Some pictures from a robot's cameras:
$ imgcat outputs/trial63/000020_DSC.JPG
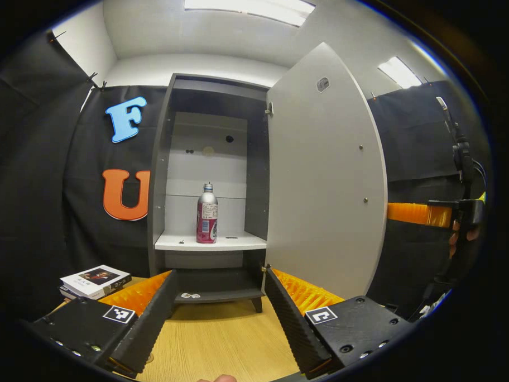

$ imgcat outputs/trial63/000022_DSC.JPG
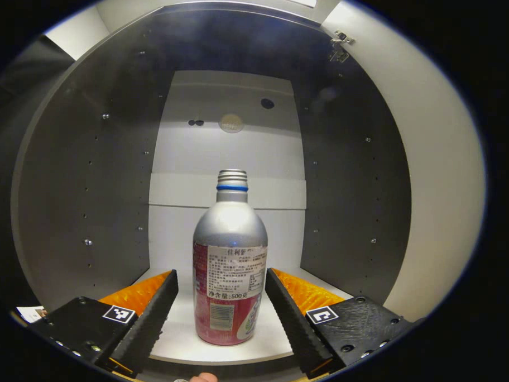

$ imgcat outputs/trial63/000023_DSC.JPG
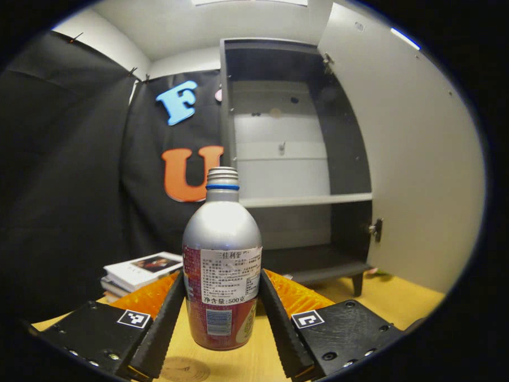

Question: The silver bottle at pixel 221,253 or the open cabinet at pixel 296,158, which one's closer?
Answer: the silver bottle

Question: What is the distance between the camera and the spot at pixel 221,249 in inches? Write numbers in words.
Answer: four inches

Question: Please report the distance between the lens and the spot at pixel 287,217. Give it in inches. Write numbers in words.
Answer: twenty-three inches

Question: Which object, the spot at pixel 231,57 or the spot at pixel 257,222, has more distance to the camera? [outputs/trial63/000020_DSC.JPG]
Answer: the spot at pixel 231,57

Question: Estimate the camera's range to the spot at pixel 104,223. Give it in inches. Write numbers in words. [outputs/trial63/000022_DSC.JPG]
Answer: six inches

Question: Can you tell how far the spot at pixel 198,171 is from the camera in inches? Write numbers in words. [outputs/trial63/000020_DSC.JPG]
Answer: twenty-eight inches

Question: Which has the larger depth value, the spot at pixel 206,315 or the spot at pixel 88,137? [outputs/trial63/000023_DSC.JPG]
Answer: the spot at pixel 88,137

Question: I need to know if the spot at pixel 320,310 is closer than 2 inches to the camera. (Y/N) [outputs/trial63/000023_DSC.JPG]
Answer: N

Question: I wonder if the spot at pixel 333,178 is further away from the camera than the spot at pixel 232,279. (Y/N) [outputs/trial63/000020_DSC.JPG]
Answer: N

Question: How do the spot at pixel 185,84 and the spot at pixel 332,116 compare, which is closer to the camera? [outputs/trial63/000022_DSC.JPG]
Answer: the spot at pixel 332,116

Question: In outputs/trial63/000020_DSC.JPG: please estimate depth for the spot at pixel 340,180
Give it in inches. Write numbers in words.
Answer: twelve inches

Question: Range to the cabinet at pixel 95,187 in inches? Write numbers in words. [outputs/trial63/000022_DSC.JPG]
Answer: five inches

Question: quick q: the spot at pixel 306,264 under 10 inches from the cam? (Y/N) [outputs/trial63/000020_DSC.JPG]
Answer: N

